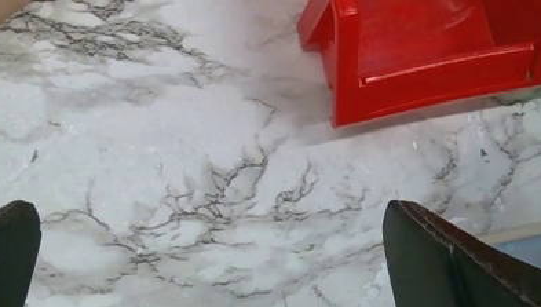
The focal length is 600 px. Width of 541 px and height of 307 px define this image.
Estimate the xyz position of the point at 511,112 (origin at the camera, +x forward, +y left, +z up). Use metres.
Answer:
(0.339, -0.134, 0.023)

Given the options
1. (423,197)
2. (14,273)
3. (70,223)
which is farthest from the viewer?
(423,197)

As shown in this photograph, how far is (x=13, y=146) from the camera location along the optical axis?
0.987 feet

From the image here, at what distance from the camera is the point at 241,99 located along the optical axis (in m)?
0.320

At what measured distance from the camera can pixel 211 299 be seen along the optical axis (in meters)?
0.304

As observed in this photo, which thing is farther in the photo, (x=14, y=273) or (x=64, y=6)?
(x=64, y=6)

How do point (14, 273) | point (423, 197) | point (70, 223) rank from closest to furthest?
point (14, 273), point (70, 223), point (423, 197)

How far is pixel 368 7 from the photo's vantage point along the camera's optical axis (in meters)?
0.335

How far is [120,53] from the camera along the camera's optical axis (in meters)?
0.315

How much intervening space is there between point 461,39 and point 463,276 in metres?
0.263

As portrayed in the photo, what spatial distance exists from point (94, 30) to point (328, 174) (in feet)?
0.482

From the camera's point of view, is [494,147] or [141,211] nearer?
[141,211]

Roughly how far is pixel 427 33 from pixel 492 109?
0.182 ft

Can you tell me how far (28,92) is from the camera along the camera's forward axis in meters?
0.306

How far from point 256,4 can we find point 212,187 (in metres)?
0.104

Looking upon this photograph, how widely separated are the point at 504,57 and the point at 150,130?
18.1 centimetres

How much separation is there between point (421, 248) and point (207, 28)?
228 millimetres

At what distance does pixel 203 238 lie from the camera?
307 millimetres

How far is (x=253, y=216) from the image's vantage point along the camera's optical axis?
0.312 meters

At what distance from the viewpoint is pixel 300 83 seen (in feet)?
1.068

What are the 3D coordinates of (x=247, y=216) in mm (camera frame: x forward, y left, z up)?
(312, 13, -33)

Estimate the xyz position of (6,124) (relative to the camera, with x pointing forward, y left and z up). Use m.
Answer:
(0.302, 0.137, 0.015)
